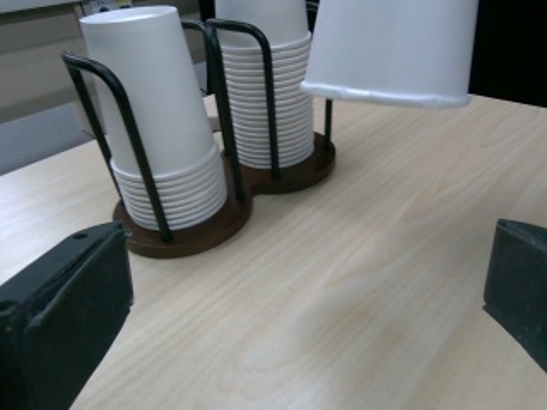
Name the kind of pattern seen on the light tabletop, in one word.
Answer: Woodgrain
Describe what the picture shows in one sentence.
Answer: Stacks of upside-down white cups stand in a dark holder with black metal rods on a light wooden table, with another white cup nearby and dark gripper fingers at the left and right edges.
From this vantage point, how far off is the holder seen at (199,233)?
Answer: About 254 millimetres.
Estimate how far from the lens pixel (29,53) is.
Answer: About 1254 millimetres.
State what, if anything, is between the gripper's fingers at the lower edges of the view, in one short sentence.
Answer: There is nothing held between the gripper's fingers, only open space above the table.
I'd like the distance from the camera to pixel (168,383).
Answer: About 181 millimetres.
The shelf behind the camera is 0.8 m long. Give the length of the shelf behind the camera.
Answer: 0.8 m
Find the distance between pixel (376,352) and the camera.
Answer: About 186 millimetres.
